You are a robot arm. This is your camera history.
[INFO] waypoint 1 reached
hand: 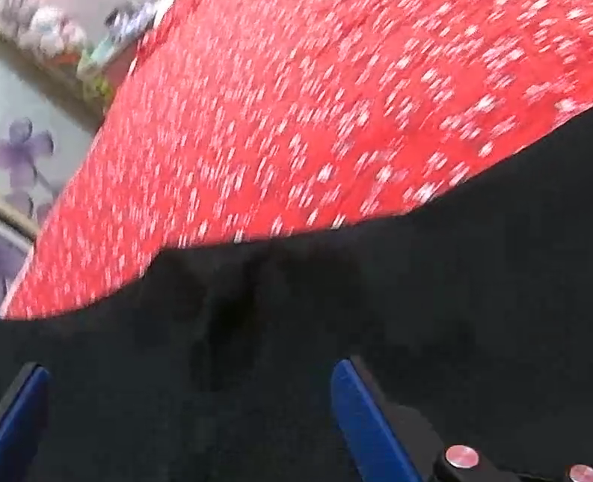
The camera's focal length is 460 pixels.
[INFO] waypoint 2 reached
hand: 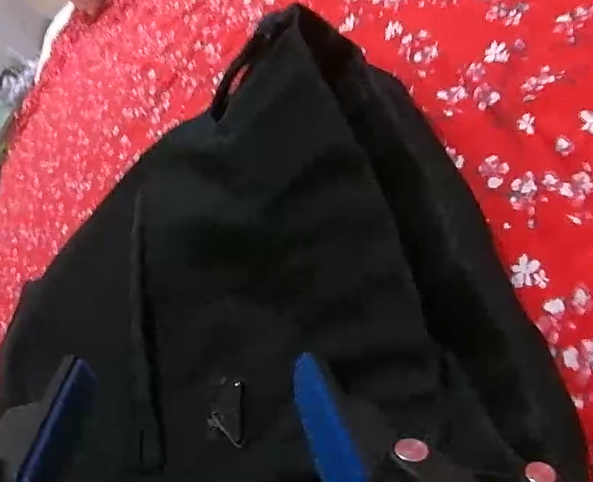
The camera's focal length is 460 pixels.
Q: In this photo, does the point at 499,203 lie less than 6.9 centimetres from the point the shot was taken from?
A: no
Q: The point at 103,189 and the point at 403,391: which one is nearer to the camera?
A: the point at 403,391
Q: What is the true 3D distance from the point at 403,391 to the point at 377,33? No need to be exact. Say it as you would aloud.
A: seventeen centimetres
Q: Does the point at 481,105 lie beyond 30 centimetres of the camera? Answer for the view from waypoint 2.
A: no
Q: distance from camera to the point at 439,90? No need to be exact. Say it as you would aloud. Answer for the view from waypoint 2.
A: seventeen centimetres
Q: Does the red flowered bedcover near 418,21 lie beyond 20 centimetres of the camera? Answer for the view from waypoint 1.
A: yes
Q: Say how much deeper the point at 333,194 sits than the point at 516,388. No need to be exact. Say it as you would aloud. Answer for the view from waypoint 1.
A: sixteen centimetres
